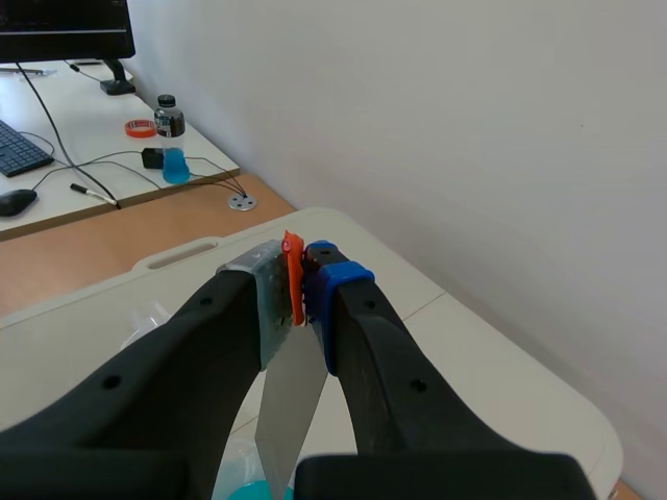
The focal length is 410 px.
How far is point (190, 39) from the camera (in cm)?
116.6
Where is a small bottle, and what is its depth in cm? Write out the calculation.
Pixel: (172, 152)
Endpoints: (166, 95), (177, 183)
Span in the image = √((177 − 166)² + (183 − 95)²) = 89 px
Physical span ≈ 22.7 cm
Distance = focal length × physical span / span in the image = 410 × 22.7 / 89 = 104.6 cm
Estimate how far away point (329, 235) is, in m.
0.66
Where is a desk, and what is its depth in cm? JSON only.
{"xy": [95, 198], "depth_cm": 98.2}
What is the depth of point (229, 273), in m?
0.10
